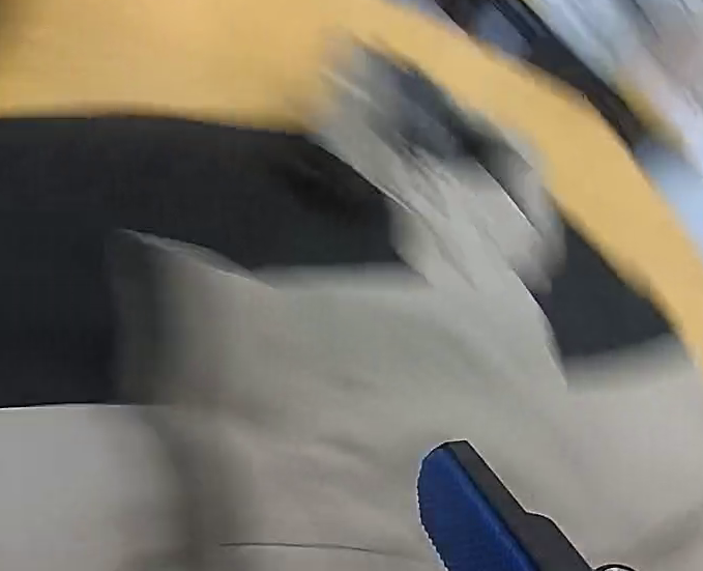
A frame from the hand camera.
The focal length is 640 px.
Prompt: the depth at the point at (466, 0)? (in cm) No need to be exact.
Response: about 256 centimeters

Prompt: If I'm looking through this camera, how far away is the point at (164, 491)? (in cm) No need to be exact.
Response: about 21 centimeters

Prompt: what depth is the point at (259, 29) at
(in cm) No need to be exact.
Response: about 56 centimeters

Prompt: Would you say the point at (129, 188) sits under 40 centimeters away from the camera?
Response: yes

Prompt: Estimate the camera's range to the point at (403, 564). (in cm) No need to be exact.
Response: about 26 centimeters

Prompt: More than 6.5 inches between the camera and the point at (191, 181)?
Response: yes

